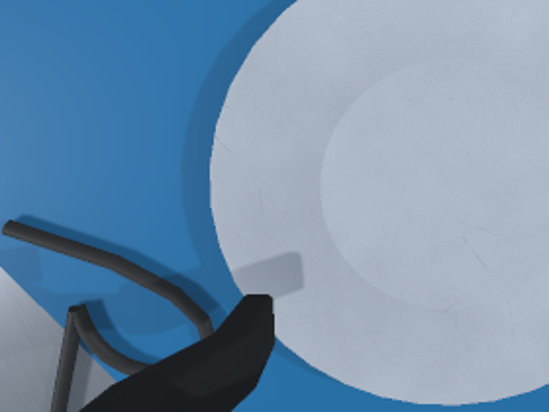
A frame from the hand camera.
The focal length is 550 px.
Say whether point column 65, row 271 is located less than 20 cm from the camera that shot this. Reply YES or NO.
NO
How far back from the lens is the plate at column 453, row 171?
21.9 cm
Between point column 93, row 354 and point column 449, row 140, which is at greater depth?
point column 93, row 354
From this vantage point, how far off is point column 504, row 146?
21.0 cm
